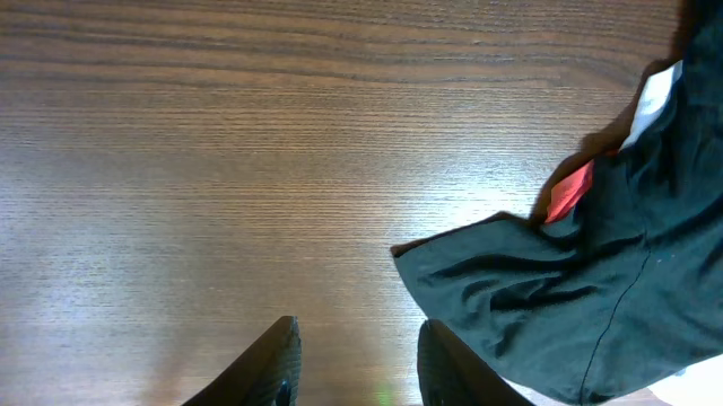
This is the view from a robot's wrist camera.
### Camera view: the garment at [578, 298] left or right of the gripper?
I'd say right.

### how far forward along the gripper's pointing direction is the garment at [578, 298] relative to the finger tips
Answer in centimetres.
12.0 cm or so.

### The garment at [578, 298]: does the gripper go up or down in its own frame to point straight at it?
Move down.

